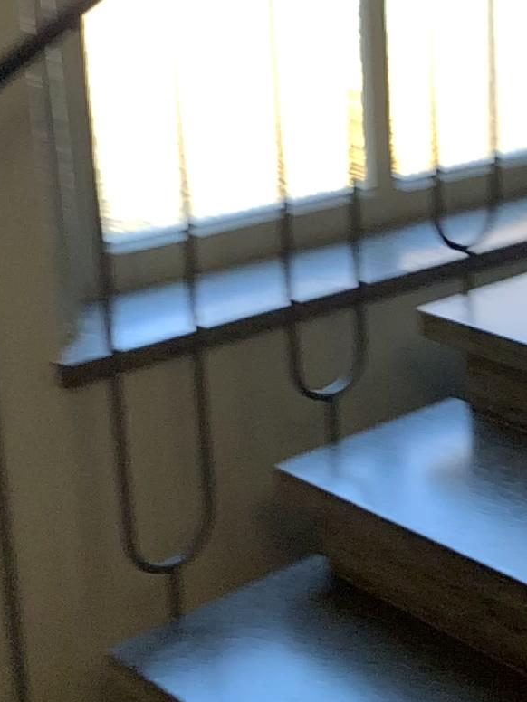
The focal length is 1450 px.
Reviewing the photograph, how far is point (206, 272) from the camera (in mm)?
2577

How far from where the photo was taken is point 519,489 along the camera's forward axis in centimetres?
211

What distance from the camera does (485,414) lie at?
231 centimetres

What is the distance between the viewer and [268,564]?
257 centimetres

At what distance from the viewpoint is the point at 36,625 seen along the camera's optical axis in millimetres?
2341

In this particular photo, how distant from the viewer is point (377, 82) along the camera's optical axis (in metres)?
2.75

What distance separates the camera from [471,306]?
2.25m

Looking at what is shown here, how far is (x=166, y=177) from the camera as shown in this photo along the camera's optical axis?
2.57 m

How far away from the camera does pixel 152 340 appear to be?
7.20 ft

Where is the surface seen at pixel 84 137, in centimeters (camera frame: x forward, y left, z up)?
(222, 27, 33)
